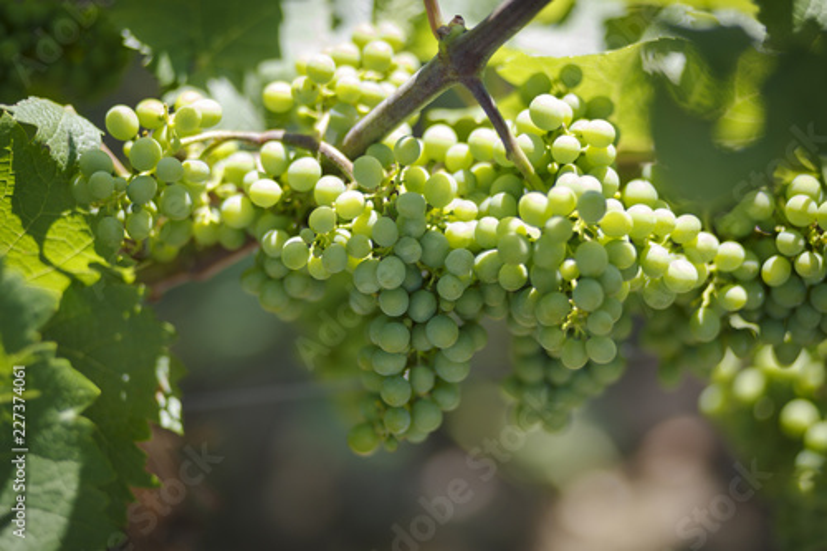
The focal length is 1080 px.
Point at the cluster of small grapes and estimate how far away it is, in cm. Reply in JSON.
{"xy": [157, 182], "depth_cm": 35.4}
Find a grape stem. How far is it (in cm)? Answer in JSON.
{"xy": [278, 138], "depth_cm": 36.6}
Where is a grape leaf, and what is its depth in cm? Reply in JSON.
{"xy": [116, 369], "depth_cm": 37.6}
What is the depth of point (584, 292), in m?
0.321
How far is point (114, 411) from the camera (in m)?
0.378
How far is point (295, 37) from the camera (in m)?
0.462
